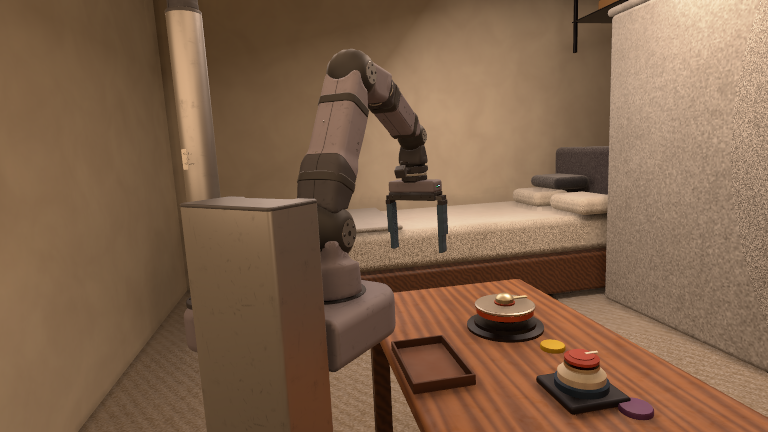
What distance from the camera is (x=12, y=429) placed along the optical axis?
5.459 ft

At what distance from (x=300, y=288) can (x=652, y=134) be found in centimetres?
307.2

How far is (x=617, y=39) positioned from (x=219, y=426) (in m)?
3.522

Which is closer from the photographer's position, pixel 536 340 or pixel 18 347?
pixel 536 340

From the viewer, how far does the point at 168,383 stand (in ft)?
8.319

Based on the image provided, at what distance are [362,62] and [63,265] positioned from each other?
2.041 meters

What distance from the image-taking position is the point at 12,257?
1742mm

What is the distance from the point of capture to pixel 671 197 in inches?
111.29

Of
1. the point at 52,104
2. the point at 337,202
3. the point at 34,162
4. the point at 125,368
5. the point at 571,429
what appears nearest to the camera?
the point at 337,202

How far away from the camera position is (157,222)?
3565mm

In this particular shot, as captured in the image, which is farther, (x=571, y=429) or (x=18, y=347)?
(x=18, y=347)

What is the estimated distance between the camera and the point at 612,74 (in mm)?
3255

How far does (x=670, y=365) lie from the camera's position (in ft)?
3.312

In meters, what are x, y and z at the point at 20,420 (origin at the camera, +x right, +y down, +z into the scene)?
(-1.392, 0.783, 1.713)

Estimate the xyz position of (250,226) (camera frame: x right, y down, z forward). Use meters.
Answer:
(-0.166, 0.013, 0.556)

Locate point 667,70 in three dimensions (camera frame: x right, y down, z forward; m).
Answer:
(1.763, -0.905, 2.783)

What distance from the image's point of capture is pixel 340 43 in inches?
168.41

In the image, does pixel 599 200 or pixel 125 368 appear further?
pixel 599 200

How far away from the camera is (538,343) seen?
1152 mm

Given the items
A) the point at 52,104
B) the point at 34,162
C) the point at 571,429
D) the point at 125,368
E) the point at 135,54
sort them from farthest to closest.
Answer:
the point at 135,54, the point at 125,368, the point at 52,104, the point at 34,162, the point at 571,429

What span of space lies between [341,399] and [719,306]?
2.193 m

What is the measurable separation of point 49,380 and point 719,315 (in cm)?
342.2

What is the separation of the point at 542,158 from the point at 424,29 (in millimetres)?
1848
